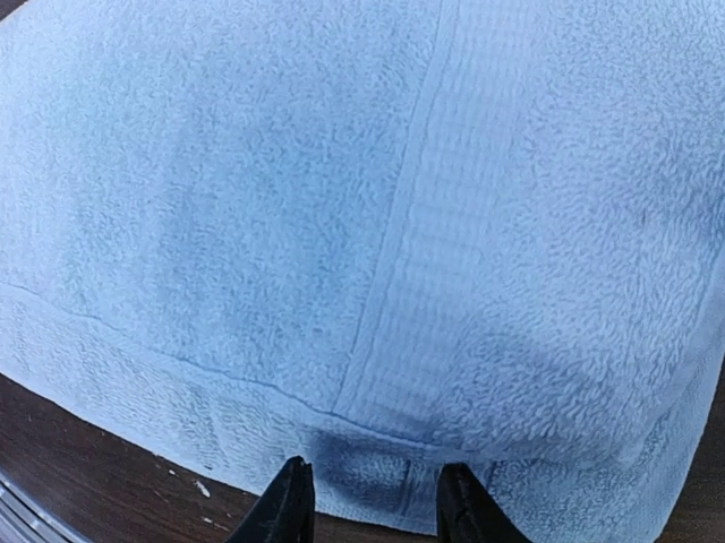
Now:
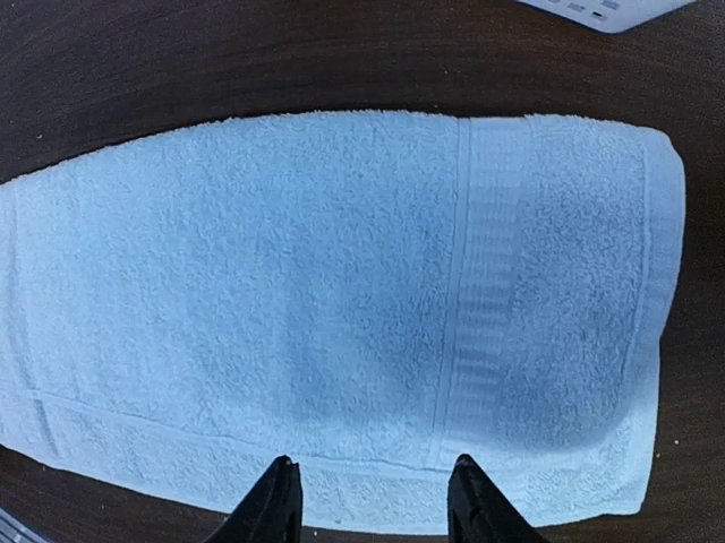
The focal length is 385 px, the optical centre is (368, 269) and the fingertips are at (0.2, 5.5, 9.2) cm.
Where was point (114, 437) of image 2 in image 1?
[7, 317]
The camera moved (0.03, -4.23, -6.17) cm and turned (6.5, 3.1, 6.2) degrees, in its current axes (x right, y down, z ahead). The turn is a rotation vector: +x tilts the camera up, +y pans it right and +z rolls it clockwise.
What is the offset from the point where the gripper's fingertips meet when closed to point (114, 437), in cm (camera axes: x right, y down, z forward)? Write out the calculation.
Match in image 1: (7, 317)
Lens distortion: too large to triangulate
Depth by eye ≈ 16.7 cm
Right of the camera ≈ -14.1 cm
Down from the camera ≈ 9.3 cm
From the fingertips = (right, down, depth) - fingertips = (-14.1, 9.3, 16.7) - (0.2, 5.5, 9.2) = (-14.3, 3.8, 7.5) cm
Between the fingers? no
